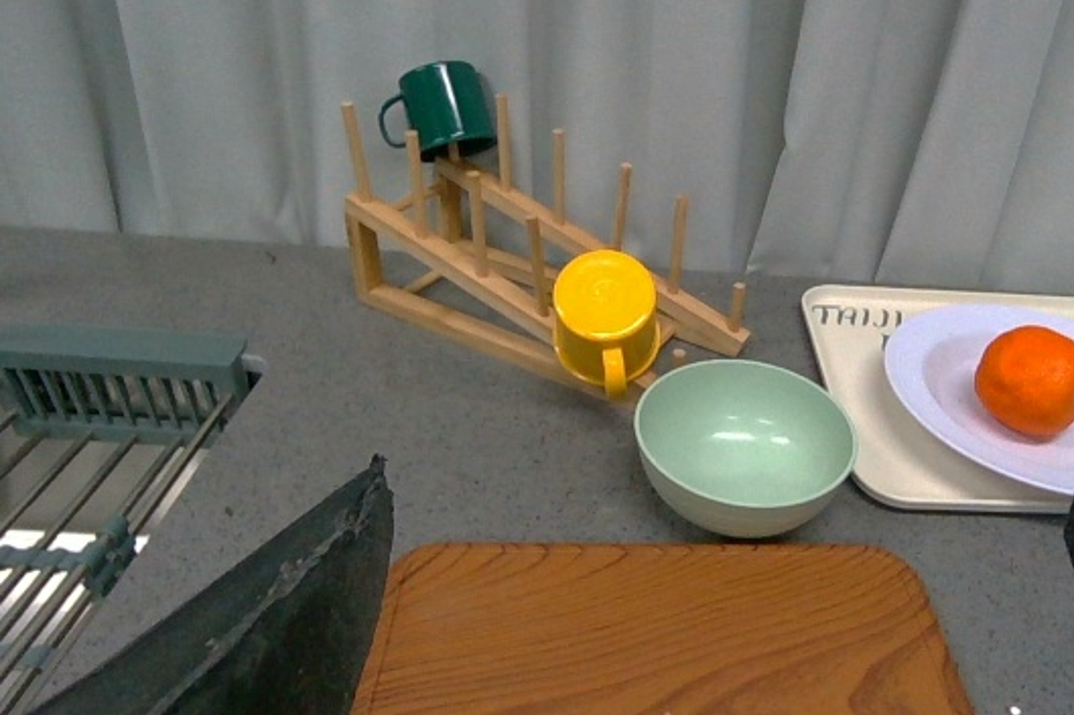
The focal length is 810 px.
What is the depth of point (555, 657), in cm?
40.9
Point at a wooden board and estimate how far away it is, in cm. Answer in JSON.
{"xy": [549, 681], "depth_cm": 39.8}
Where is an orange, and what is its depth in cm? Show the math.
Pixel: (1036, 376)
Endpoints: (1010, 427), (1058, 333)
Apparent span = √((1058 − 1010)² + (427 − 333)²) = 106 px
Real span ≈ 7.4 cm
Distance from the camera = focal length × real span / apparent span = 810 × 7.4 / 106 = 56.5 cm
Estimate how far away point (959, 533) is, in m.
0.51
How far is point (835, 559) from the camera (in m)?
0.47
